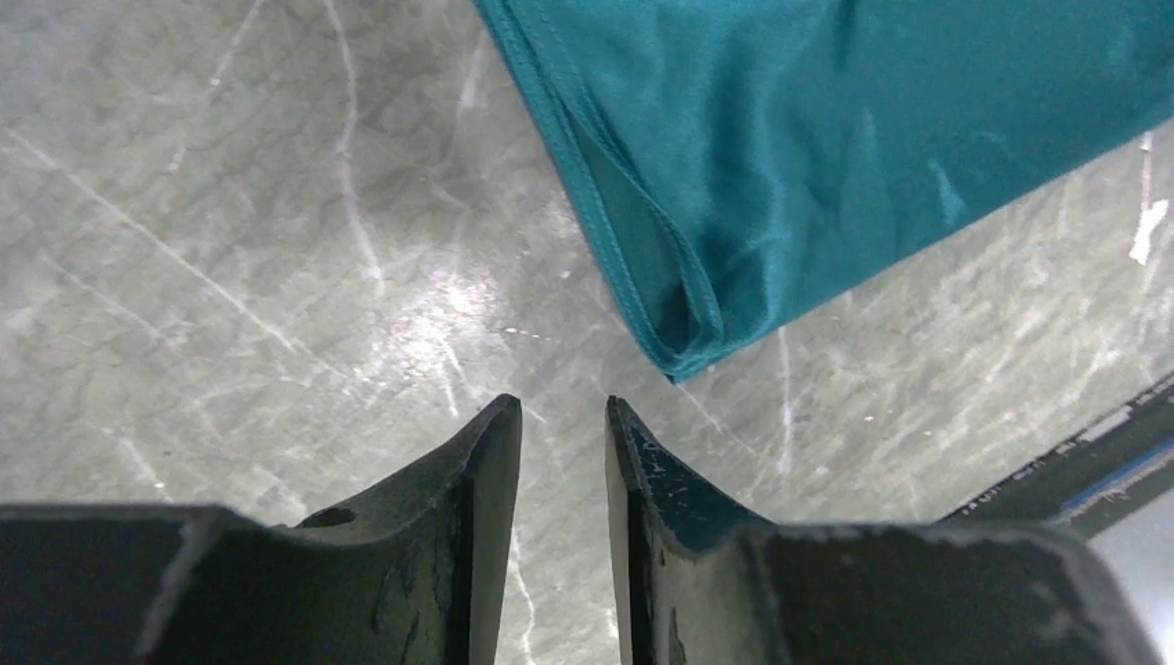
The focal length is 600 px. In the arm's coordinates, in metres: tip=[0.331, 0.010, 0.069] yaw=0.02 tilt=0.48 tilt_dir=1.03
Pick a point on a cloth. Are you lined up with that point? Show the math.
Cloth: at (784, 137)
Spot straight below the gripper: (520, 305)
Error right in the image: about 0.089 m
Error up in the image: about 0.052 m
Image right, in the arm's axes = (cos(yaw), sin(yaw)) = (cos(0.02), sin(0.02)) = (1.000, 0.020)
Image up, in the arm's axes = (-sin(yaw), cos(yaw)) = (-0.020, 1.000)
Move = error right * image right + error up * image up = 0.089 * (1.000, 0.020) + 0.052 * (-0.020, 1.000) = (0.088, 0.054) m
Goal = tip + move = (0.331, 0.010) + (0.088, 0.054) = (0.419, 0.064) m
Length of the move = sqrt(0.088^2 + 0.054^2) = 0.103 m
Lined up (within 0.02 m)? 0.103 >= 0.02, so no
